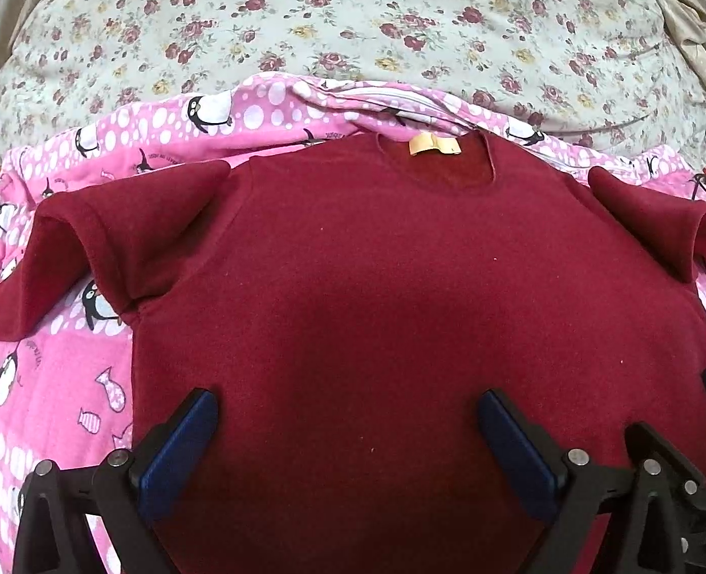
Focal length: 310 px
Looking through the camera, point 434,444 is about 9.2cm away.
Measured from the camera, point 594,298 is 13.4cm away.
From the lens, point 466,346 is about 11.8cm away.
The camera is separated from point 186,403 by 8.6cm.
Measured from the camera, point 200,98 is 23.2cm away.
Going straight from point 594,298 to point 253,547 covers 19.2cm.
The distance from the camera to point 253,547 comes out to 6.7cm.
